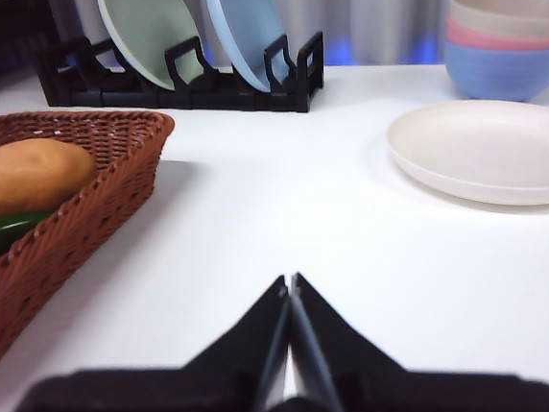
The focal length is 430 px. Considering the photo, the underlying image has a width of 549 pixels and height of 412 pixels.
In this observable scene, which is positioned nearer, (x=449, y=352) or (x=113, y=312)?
(x=449, y=352)

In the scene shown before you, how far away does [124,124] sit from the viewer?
0.42m

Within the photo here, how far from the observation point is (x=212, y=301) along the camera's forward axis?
0.959ft

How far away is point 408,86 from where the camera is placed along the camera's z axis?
2.092 ft

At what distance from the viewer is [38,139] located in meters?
0.35

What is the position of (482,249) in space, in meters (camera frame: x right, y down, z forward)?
(0.151, 0.032, 0.311)

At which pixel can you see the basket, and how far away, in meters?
[83,205], 0.286 meters

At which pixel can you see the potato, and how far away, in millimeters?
(33,174), 328 millimeters

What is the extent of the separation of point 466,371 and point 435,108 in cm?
32.7

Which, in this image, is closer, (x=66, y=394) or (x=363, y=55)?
(x=66, y=394)

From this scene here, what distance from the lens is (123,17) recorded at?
0.59 m

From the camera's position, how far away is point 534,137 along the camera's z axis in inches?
17.30

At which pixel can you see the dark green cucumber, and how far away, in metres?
(5, 229), 0.321 metres

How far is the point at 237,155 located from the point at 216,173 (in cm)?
4.7

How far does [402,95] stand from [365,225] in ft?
1.09

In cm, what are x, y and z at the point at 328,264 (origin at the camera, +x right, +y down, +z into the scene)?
(3.9, 4.3, 31.3)

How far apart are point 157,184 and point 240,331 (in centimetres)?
36.6

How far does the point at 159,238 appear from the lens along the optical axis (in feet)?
1.18

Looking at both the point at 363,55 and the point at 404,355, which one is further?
the point at 363,55

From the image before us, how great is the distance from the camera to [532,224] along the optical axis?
33.0 centimetres
